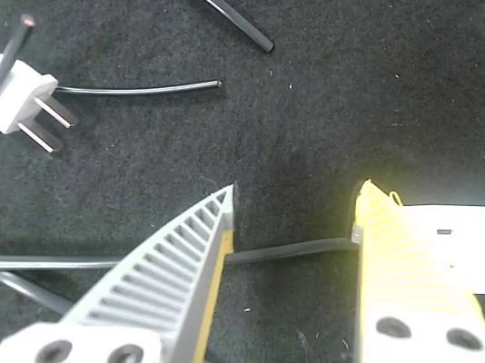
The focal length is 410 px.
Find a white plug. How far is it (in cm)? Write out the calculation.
Pixel: (27, 90)
Endpoints: (23, 132), (51, 75)
Span in the image = sqrt((51 - 23)^2 + (132 - 75)^2) = 64 px
Actual span: about 2.2 cm
Depth = focal length * actual span / span in the image = 410 * 2.2 / 64 = 14.1 cm
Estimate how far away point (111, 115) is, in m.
0.157
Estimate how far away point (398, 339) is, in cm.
7.2
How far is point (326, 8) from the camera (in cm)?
17.2
